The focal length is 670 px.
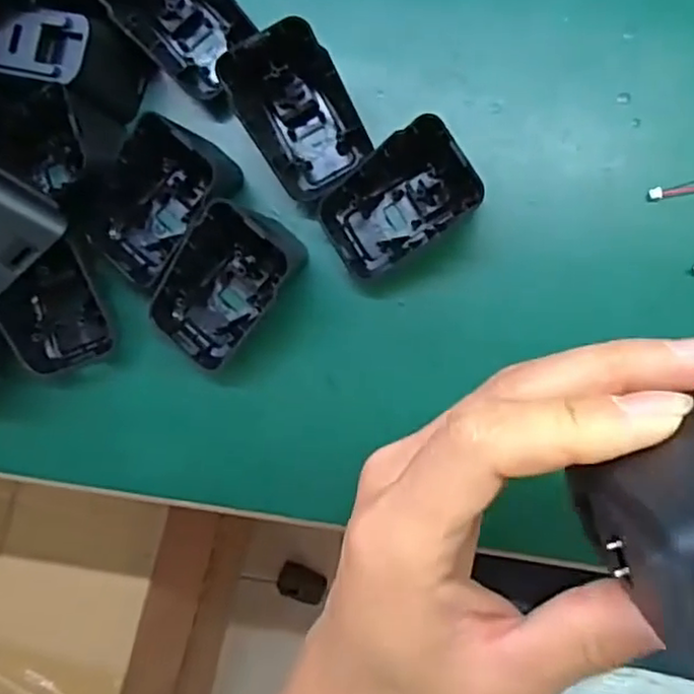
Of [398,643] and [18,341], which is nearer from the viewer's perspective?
[398,643]

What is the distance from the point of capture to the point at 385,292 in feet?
0.985

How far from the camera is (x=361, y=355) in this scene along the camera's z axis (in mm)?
301

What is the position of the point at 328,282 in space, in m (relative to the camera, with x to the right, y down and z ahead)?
(-0.008, -0.031, 0.302)

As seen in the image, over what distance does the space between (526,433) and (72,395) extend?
0.240 m

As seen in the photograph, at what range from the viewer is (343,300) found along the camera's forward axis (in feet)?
0.989

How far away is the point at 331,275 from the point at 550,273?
9.8 centimetres

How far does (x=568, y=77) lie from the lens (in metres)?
0.282

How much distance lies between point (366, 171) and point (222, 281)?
0.271 ft

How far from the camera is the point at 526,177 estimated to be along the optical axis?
28.7cm

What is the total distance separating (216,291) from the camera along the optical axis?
1.005 ft

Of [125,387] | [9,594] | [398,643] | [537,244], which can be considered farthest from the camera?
[9,594]

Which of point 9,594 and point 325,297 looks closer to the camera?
point 325,297

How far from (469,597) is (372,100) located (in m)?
0.214

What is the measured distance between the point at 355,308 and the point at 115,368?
115mm

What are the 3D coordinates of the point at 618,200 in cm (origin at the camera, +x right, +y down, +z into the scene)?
(12.0, -6.6, 28.1)

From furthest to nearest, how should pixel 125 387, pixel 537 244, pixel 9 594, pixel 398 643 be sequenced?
pixel 9 594
pixel 125 387
pixel 537 244
pixel 398 643

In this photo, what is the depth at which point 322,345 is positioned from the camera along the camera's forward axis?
301 mm

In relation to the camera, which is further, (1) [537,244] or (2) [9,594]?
(2) [9,594]

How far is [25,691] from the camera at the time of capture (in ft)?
2.208

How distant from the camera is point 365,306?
11.85 inches

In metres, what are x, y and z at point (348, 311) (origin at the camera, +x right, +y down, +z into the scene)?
(0.002, -0.018, 0.301)

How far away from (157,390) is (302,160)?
12.5 cm
